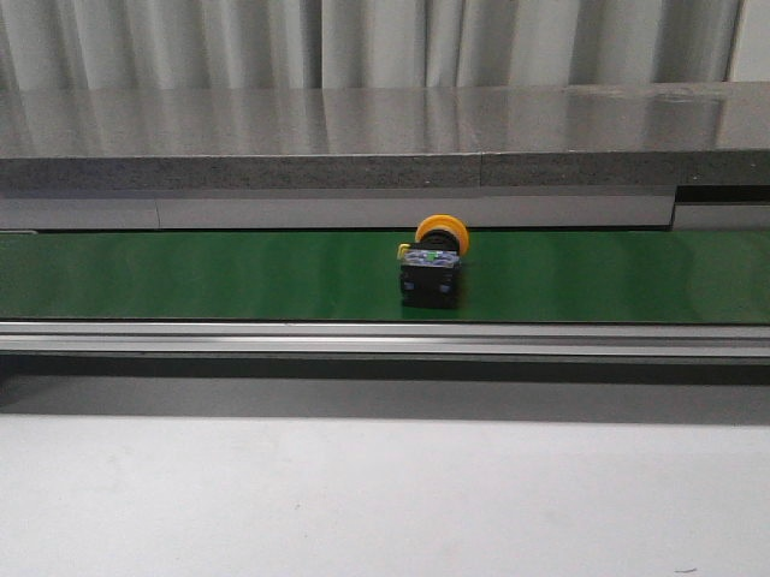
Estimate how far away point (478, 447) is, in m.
0.352
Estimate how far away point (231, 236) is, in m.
0.485
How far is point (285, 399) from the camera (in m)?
0.399
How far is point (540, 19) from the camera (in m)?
1.209
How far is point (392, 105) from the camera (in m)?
1.244
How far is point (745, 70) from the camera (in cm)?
118.4
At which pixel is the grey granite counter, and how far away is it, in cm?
(53, 140), 130.1 cm
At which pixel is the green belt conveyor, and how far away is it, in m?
(332, 292), 0.391 m
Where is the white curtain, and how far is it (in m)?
(46, 45), 1.254 m
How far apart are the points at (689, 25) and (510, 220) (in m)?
0.880
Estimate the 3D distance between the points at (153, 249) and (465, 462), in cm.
29.1
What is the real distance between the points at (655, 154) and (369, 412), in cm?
45.0
